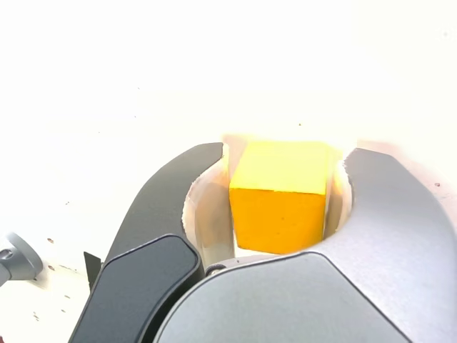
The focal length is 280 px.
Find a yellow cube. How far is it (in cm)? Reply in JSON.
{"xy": [278, 184], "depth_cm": 10.8}
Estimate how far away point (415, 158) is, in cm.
12.9
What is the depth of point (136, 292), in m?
0.062
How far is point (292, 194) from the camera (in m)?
0.104
